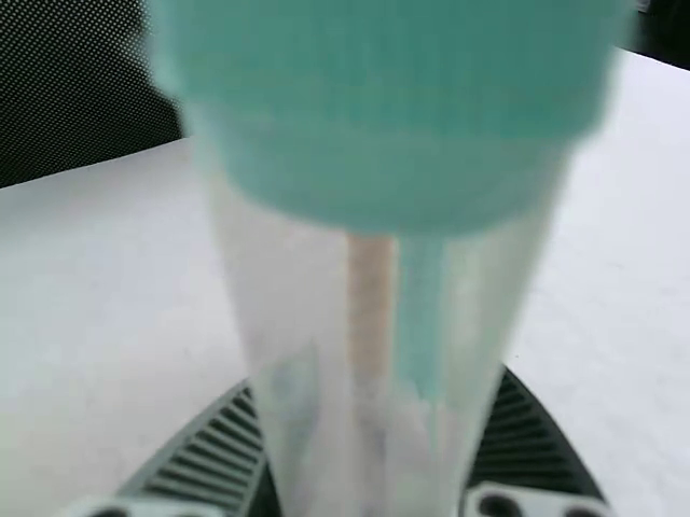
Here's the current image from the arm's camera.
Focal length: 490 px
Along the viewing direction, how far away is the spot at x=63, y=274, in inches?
Approx. 13.7 in.
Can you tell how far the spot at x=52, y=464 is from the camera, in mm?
Approx. 245 mm.
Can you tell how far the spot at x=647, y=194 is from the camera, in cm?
Approx. 36.2 cm.
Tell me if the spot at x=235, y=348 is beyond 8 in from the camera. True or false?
True.
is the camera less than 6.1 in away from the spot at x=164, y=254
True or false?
False.
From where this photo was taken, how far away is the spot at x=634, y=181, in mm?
Approx. 374 mm.
